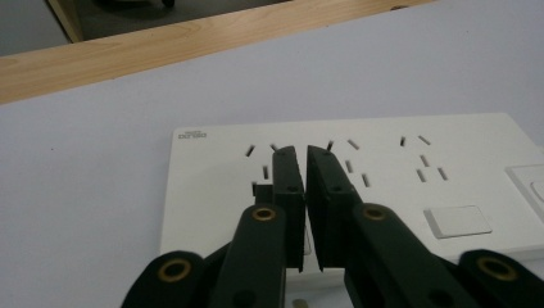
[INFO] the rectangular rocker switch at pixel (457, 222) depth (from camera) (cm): 13.0
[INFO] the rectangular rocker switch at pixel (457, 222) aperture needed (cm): 1.4
